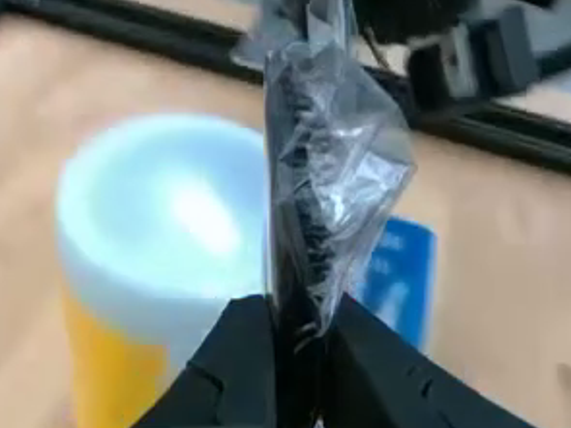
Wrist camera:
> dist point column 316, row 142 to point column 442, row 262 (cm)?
~46.8 cm.
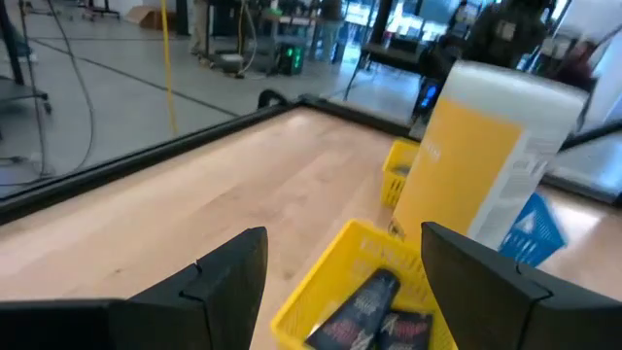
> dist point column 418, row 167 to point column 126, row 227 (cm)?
~30.3 cm.
